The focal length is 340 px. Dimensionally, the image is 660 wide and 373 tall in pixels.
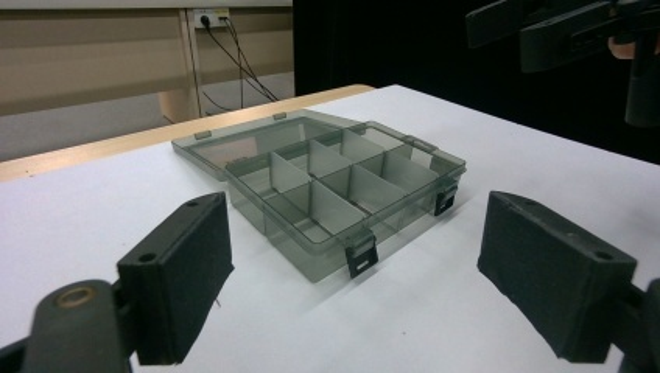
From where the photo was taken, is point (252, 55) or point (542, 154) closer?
point (542, 154)

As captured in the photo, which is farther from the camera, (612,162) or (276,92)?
(276,92)

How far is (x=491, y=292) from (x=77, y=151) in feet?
1.61

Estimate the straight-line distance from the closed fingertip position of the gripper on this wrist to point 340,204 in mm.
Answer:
154

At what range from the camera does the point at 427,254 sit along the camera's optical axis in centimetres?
28.0

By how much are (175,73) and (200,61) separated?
0.13 m

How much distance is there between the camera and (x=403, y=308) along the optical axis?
0.23 metres

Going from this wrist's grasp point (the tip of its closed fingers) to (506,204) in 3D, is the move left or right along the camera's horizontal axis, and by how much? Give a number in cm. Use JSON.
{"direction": "right", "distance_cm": 3.2}

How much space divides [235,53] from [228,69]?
86 millimetres

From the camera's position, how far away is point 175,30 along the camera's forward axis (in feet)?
4.77

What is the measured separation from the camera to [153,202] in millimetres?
315

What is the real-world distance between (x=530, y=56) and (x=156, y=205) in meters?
0.31

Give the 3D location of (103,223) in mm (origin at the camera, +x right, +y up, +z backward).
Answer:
(-193, -31, -286)

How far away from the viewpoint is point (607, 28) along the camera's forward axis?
16.9 cm

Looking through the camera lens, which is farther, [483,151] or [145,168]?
[483,151]

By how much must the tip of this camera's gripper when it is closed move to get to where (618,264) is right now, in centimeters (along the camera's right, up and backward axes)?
(3.9, -0.6, 5.7)

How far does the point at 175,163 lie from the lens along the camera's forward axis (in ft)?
1.24

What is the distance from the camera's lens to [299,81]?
1.54m

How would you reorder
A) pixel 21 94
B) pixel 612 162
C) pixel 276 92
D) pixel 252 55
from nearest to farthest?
1. pixel 612 162
2. pixel 21 94
3. pixel 252 55
4. pixel 276 92

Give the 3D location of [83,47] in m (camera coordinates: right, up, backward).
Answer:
(-0.951, 0.538, -1.290)

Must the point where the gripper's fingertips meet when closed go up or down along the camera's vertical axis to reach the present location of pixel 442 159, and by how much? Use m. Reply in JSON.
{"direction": "up", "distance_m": 0.033}

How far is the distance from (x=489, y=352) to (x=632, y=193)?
12.62 inches

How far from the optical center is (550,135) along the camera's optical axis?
1.728ft

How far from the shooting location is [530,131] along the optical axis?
0.54 m

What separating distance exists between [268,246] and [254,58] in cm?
168.7

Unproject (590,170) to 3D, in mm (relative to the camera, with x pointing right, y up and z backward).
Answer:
(335, 21, -430)

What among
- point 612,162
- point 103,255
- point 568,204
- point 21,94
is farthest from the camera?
point 21,94
